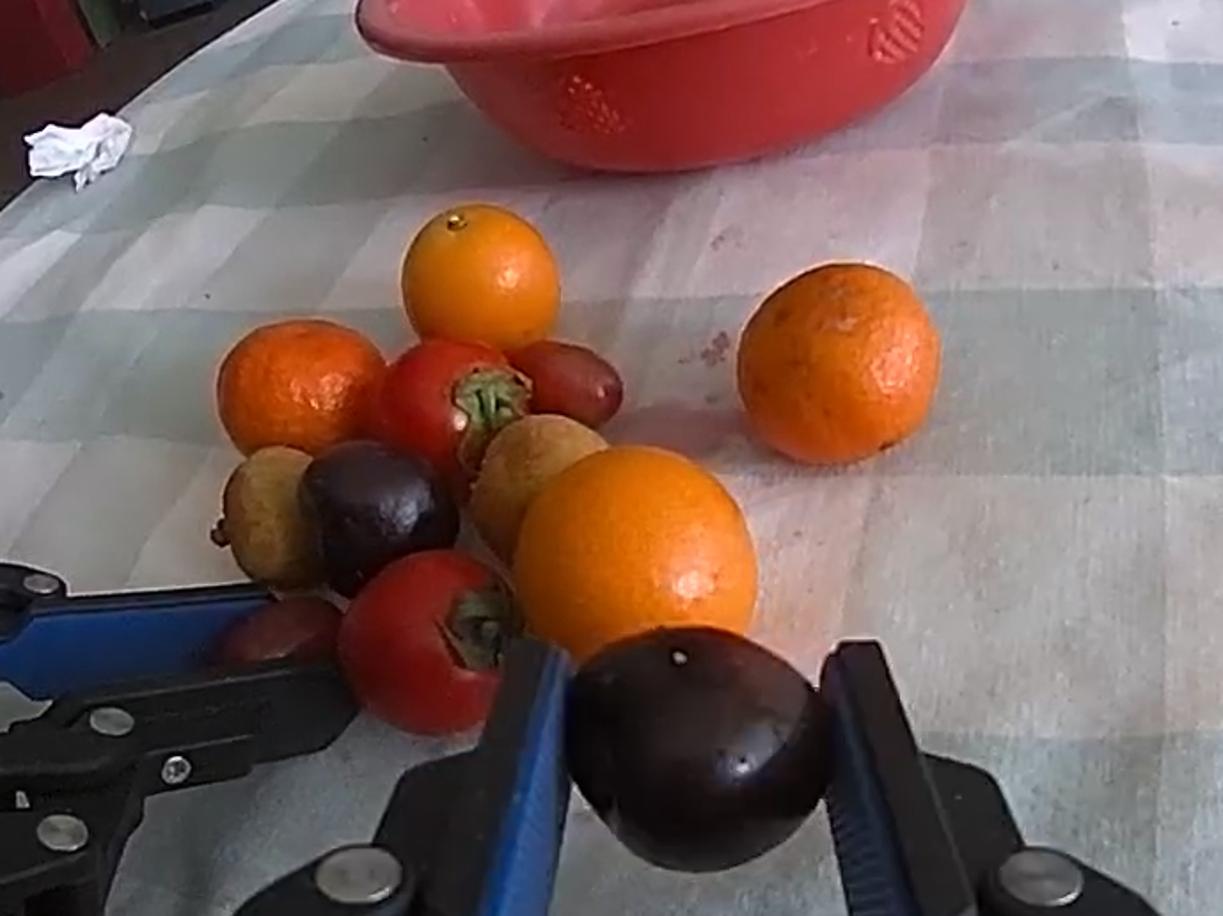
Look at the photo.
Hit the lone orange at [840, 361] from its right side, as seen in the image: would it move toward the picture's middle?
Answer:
yes
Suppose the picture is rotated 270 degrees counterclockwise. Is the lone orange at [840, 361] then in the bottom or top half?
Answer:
bottom
